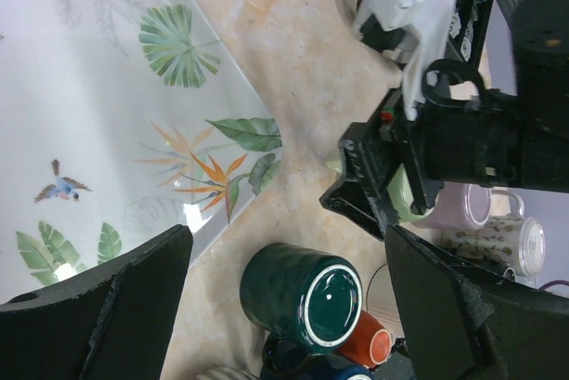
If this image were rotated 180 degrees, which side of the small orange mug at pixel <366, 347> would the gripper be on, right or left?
right

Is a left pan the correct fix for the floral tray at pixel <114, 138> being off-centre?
yes

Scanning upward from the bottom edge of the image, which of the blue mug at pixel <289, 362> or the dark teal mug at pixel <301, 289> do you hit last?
the dark teal mug

